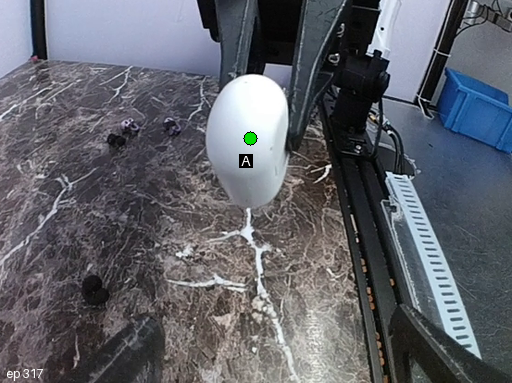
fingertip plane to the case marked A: 3.1 cm
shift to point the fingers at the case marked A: Left by 0.9 cm and up by 5.3 cm
